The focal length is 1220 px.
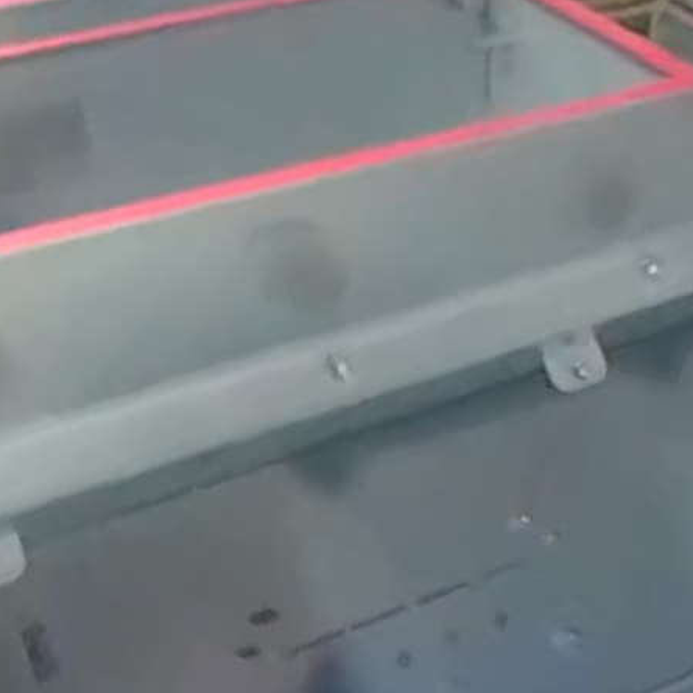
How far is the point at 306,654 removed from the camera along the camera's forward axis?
23.64 inches

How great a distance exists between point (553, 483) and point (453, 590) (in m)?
0.078

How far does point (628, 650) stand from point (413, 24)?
503 mm

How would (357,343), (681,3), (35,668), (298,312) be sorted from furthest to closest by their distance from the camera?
(681,3)
(298,312)
(35,668)
(357,343)

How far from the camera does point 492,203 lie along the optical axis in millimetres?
686

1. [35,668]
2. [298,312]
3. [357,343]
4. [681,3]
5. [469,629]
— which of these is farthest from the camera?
[681,3]

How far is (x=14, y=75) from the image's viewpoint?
85.4 cm

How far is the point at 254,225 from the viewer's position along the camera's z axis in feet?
2.102

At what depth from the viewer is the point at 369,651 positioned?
1.976 ft

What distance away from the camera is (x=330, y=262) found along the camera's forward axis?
2.201 feet

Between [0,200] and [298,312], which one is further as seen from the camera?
[0,200]

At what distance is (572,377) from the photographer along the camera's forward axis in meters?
0.394

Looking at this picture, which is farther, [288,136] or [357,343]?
[288,136]

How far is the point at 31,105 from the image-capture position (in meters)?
0.877

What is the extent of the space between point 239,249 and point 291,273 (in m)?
0.035

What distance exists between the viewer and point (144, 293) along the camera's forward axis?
0.656 metres

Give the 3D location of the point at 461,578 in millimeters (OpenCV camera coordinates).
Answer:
(58, 116, 625)

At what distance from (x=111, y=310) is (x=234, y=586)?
166 mm

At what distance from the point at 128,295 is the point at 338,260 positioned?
11.7cm

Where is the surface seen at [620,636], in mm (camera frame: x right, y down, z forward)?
(141, 149, 646)

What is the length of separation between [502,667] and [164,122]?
50.4 centimetres

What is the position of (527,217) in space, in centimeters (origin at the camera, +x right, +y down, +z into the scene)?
(10.3, -7.4, 69.0)

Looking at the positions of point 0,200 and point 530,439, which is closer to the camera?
point 530,439
